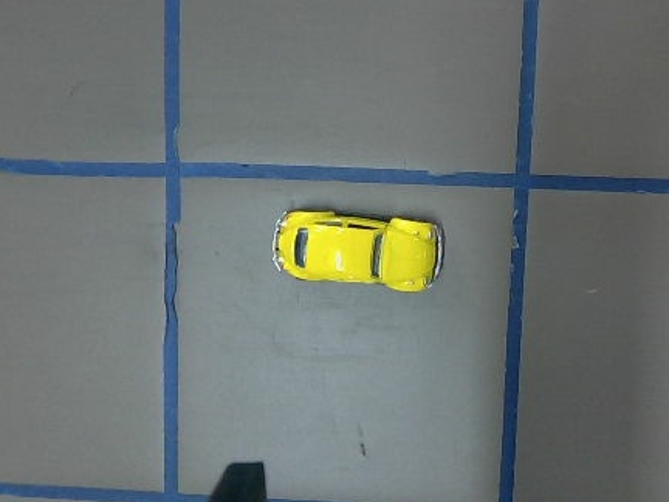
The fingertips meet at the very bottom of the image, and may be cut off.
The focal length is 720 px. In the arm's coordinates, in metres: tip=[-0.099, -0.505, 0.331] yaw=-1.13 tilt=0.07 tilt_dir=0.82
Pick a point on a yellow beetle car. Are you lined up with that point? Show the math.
Yellow beetle car: at (321, 247)
Where the gripper would land: (459, 284)
Gap right in the image ≈ -0.089 m
Gap up in the image ≈ 0.030 m
Image right, in the arm's axes = (cos(yaw), sin(yaw)) = (cos(-1.13), sin(-1.13)) = (0.427, -0.904)
Image up, in the arm's axes = (-sin(yaw), cos(yaw)) = (0.904, 0.427)
Move = gap right * image right + gap up * image up = -0.089 * (0.427, -0.904) + 0.030 * (0.904, 0.427) = (-0.011, 0.093) m
Target = tip + move = (-0.099, -0.505) + (-0.011, 0.093) = (-0.110, -0.412) m
Distance to move = sqrt((-0.011)^2 + 0.093^2) = 0.094 m
Lined up (within 0.02 m)? 0.094 >= 0.02, so no
